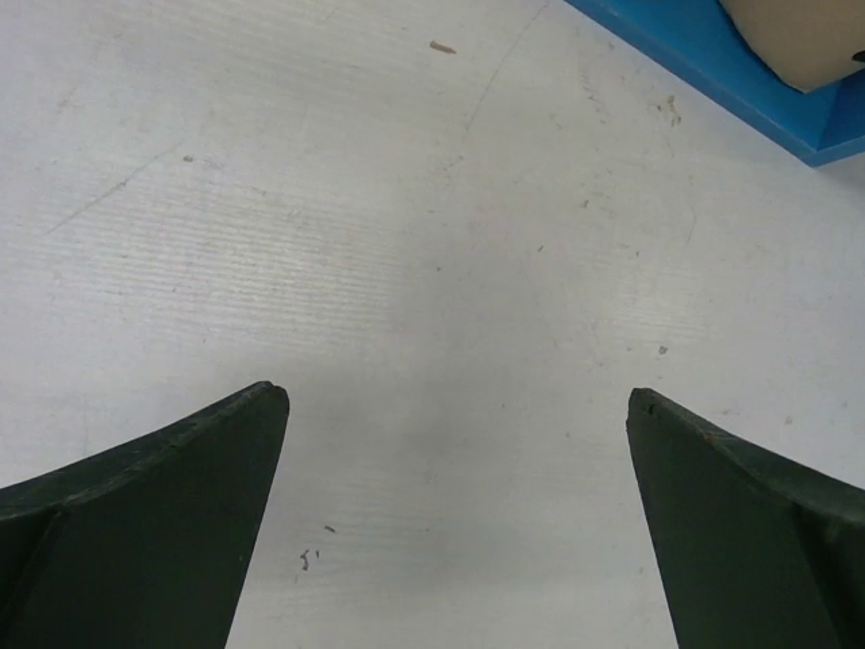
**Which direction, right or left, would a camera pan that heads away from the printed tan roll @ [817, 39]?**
Left.

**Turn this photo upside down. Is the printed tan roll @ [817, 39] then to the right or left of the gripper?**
Left.

